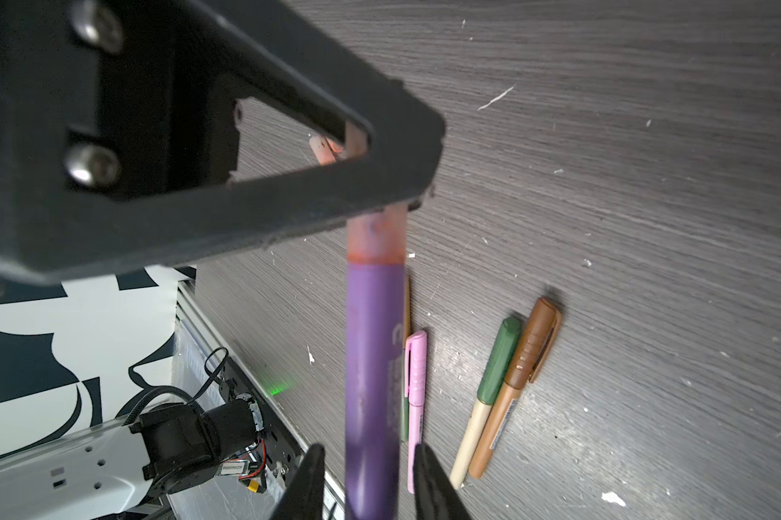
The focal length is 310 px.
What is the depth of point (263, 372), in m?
0.452
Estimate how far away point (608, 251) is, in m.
0.177
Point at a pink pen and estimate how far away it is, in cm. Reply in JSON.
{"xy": [416, 342], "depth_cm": 24.9}
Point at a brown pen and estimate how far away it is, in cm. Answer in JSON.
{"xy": [544, 325], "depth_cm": 19.1}
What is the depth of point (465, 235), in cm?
23.2
